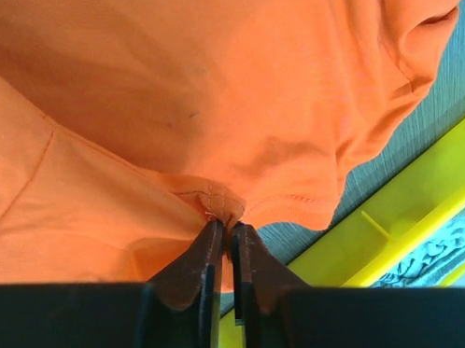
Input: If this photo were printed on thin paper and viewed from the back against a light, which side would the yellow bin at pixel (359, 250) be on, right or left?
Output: left
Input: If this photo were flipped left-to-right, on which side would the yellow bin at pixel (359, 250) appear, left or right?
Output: left
